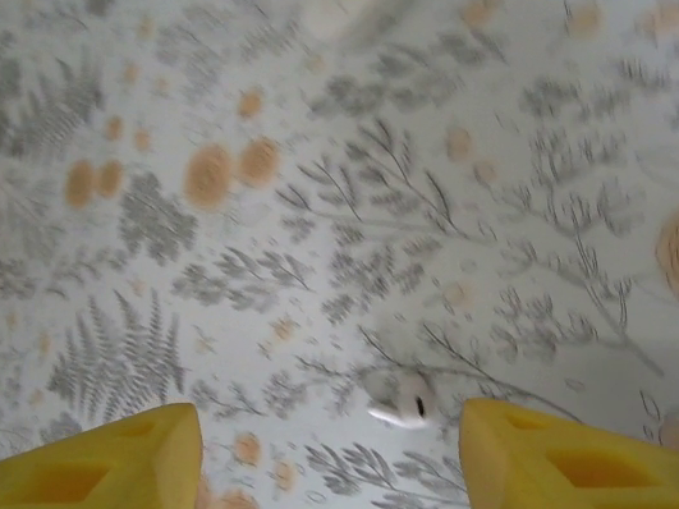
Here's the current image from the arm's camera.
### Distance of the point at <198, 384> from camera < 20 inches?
yes

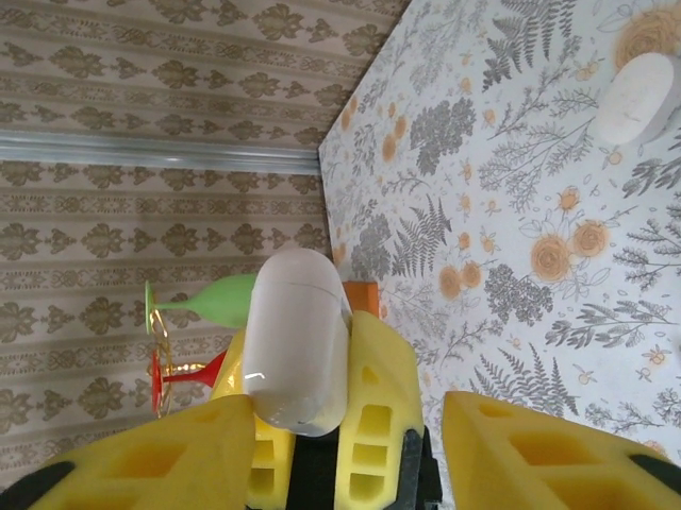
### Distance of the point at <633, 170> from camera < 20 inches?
yes

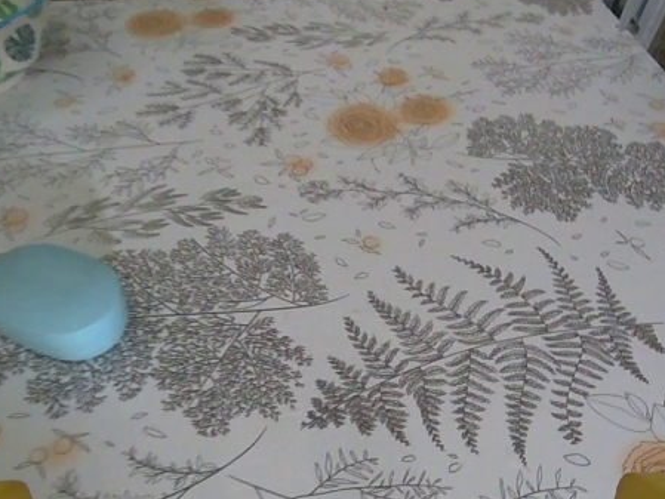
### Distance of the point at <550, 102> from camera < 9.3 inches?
no

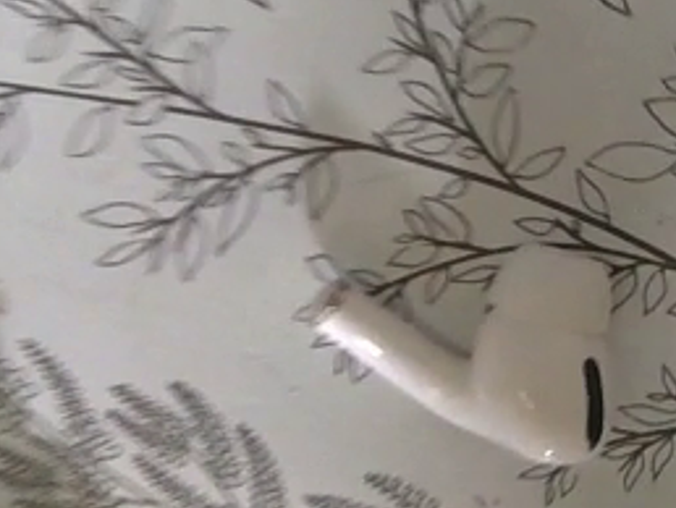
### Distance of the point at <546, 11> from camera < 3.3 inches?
no

